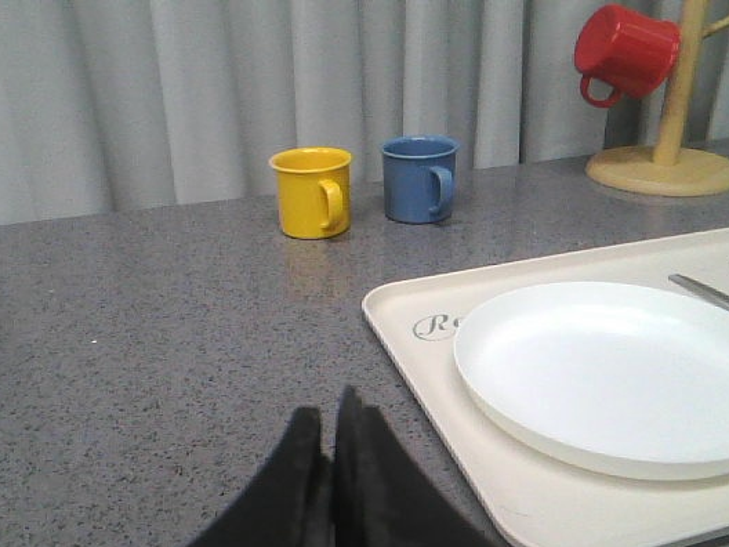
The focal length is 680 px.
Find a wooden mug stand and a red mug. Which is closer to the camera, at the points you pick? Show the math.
Wooden mug stand: at (666, 169), depth ≈ 72.8 cm
Red mug: at (626, 49), depth ≈ 63.8 cm
Depths: 63.8 < 72.8
Closer: red mug
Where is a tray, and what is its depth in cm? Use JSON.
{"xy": [575, 518], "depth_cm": 31.0}
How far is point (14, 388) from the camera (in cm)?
43.2
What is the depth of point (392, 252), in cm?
60.1
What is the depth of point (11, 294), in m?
0.556
